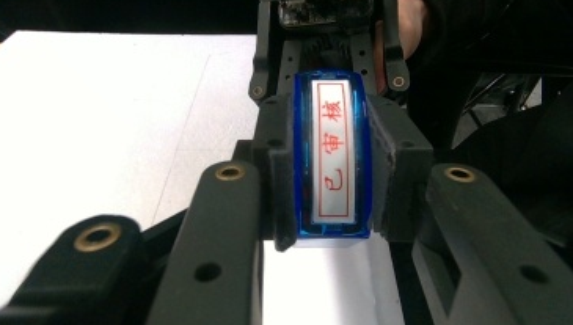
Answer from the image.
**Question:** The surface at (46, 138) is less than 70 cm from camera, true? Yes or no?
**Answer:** yes

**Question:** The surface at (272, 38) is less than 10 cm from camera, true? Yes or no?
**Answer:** no

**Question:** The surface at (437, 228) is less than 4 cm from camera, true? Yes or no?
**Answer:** no

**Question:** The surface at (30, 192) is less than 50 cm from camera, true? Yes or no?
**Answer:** yes

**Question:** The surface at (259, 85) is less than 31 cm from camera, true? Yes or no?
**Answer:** yes

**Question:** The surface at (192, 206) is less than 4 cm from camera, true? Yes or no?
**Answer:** no

